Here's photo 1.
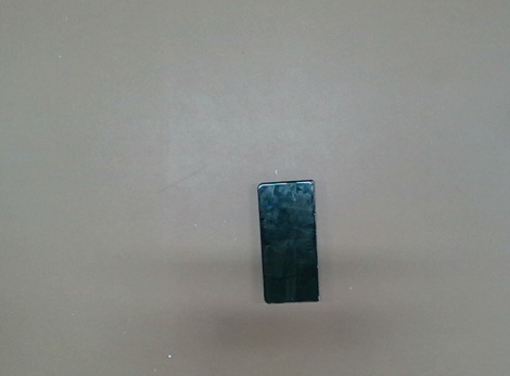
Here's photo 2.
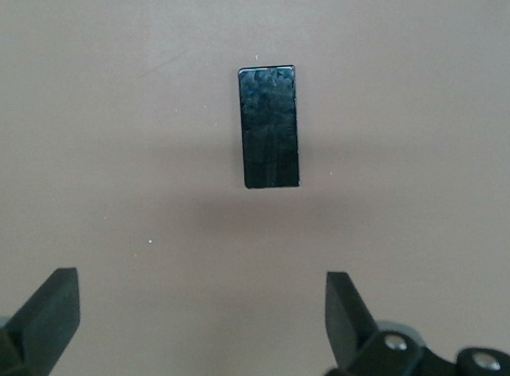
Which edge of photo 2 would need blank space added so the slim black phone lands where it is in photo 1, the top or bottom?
Top.
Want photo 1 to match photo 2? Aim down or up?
Down.
